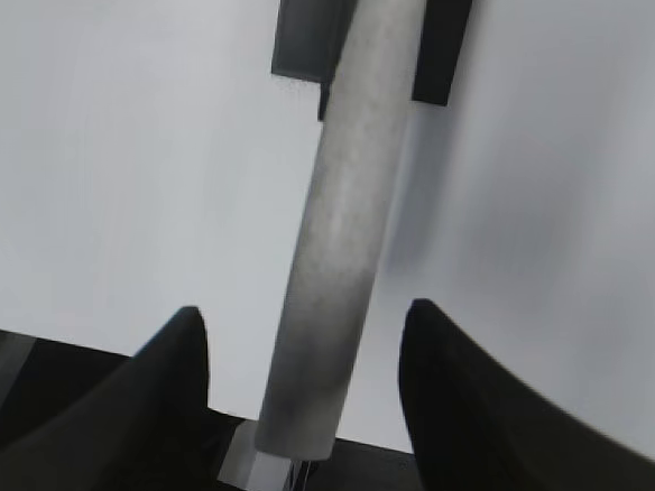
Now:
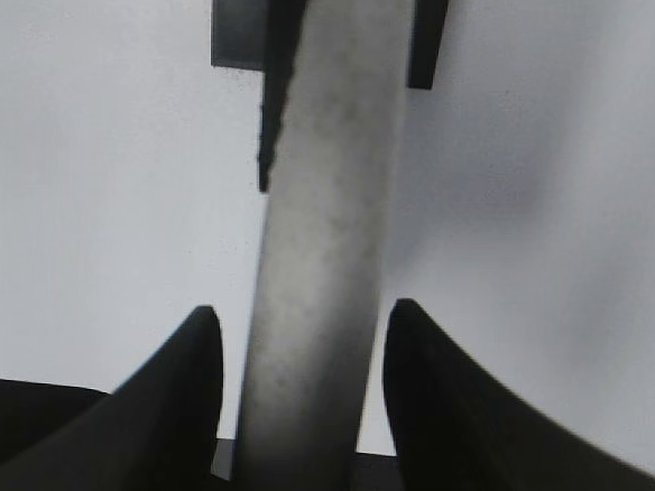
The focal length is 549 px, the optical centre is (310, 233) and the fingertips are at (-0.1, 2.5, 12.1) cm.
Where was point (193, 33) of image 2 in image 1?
[259, 46]
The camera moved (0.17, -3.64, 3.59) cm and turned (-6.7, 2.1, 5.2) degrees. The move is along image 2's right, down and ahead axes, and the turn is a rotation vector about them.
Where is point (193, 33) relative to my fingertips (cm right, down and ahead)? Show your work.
Same point in image 1: (259, 46)
Lens distortion: small
Without the rotation = (259, 46) rotated by (6.7, -2.1, -5.2) degrees = (215, -23)
Shift in y = -23 − 33 = -56 px
Pixels from centre = -23 − 233 = -256 px
Depth = (focal length × move down − pixels from centre × move ahead) ÷ shift = (549 × (-3.64) − (-256) × 3.59) ÷ (-56) = (-1998.36 − (-919.04)) ÷ (-56) = -1079.32 ÷ (-56) = 19.3 cm
Right of the camera = (x − centre x) × depth ÷ focal length = (193 − 310) × 19.3 ÷ 549 = -4.1 cm
Down from the camera = (y − centre y) × depth ÷ focal length = (33 − 233) × 19.3 ÷ 549 = -7.0 cm
From the fingertips = (right, down, depth) − fingertips = (-4.1, -7.0, 19.3) − (-0.1, 2.5, 12.1) = (-4.0, -9.5, 7.2) cm
If I closed now, would that point be between the fingertips? no
